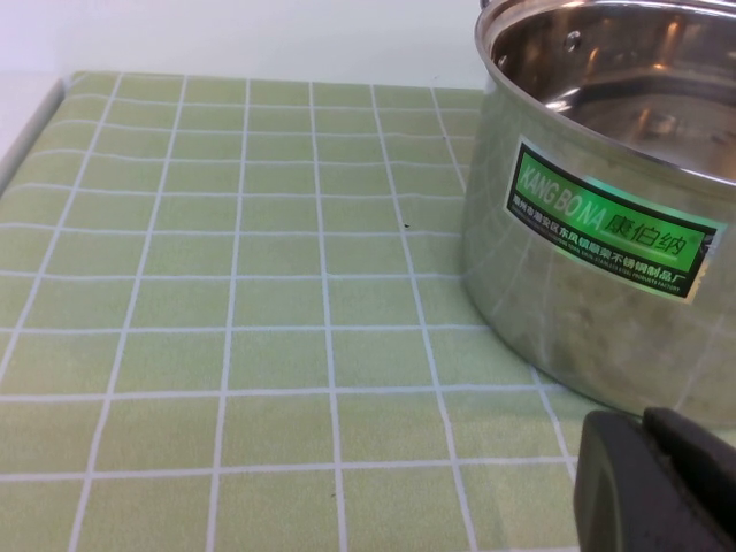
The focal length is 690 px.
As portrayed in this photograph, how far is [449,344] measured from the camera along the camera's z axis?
1.209 ft

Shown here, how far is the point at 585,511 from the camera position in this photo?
0.11m

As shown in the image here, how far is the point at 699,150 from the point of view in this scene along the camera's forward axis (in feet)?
1.50

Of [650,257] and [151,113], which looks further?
[151,113]

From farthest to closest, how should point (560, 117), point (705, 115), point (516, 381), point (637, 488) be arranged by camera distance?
point (705, 115) > point (516, 381) > point (560, 117) > point (637, 488)

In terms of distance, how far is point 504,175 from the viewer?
1.055ft

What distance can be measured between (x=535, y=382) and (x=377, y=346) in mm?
82

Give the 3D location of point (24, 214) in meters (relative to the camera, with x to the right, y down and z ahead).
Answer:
(-0.210, -0.044, 0.434)

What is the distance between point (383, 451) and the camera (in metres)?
0.31

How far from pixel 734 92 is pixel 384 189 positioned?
0.23 metres

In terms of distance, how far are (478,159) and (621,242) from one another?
102mm

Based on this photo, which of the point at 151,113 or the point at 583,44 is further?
the point at 151,113

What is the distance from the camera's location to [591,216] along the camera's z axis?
0.28m

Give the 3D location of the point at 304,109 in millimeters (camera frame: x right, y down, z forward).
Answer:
(-50, -147, 583)

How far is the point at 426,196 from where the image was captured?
1.600ft

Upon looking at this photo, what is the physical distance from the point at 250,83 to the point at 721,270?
1.495 ft

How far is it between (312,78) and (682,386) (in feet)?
1.41

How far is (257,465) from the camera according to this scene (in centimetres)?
30.0

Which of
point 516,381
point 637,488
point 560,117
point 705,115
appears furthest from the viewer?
point 705,115

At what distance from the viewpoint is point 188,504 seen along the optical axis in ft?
0.93

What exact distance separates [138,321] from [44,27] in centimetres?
33.9

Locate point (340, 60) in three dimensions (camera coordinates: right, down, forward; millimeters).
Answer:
(-20, -197, 610)

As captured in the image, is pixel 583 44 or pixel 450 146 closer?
pixel 583 44
